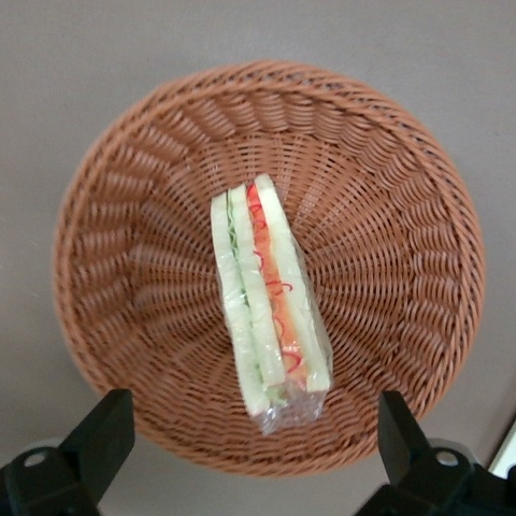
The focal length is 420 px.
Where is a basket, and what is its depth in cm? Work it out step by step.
Position in the image: (395, 215)
Endpoints: (115, 123), (423, 412)
Apparent size = sqrt((423 - 115)**2 + (412 - 123)**2) = 422 px
Physical size ~ 28.3 cm
Depth = focal length * physical size / apparent size = 420 * 28.3 / 422 = 28.2 cm
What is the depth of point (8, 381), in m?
0.358
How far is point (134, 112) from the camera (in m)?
0.252
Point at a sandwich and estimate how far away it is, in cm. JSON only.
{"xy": [267, 310], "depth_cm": 23.5}
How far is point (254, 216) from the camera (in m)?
0.266
